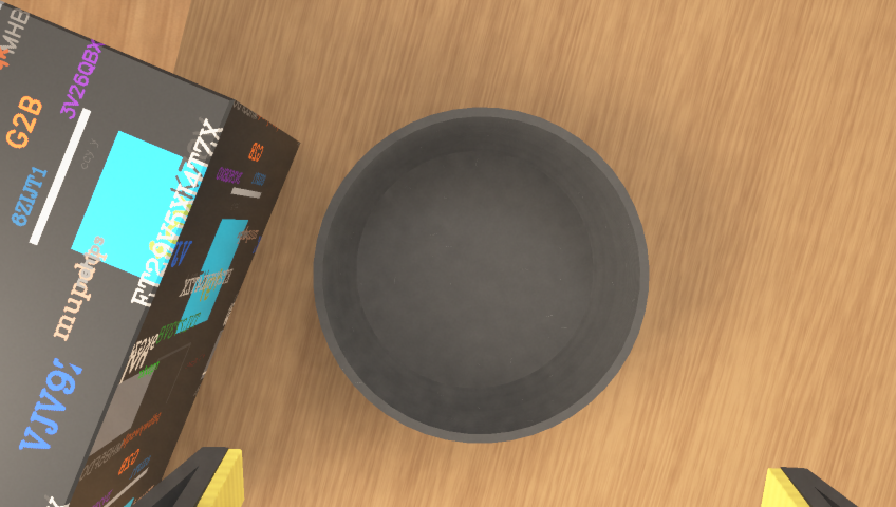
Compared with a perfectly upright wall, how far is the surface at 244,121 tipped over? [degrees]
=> 0°.
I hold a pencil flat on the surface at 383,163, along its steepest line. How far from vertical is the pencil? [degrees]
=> 10°.
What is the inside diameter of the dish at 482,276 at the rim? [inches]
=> 4.0in.
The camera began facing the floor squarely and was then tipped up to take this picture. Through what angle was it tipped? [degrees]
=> 3°.
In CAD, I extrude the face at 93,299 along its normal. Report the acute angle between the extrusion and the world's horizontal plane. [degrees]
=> 90°.
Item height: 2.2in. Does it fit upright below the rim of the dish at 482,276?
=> Nope.
